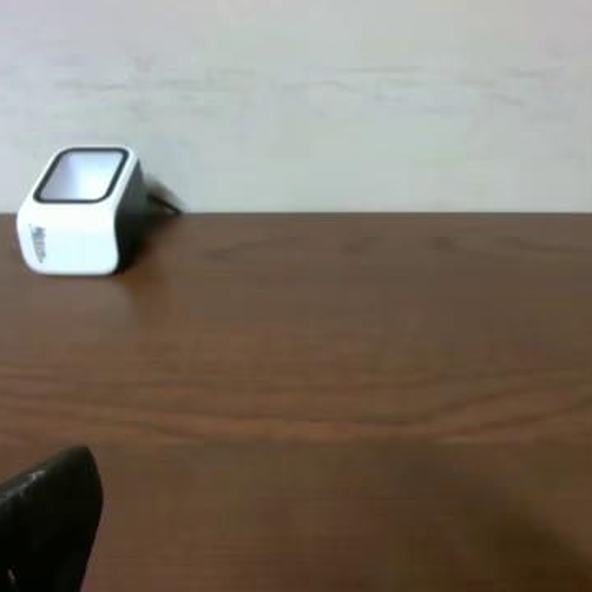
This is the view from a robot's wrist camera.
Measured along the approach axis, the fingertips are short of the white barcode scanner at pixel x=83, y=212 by 37.4 cm.
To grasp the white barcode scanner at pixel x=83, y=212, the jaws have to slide left.
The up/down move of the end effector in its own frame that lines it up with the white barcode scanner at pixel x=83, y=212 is 5.6 cm down.
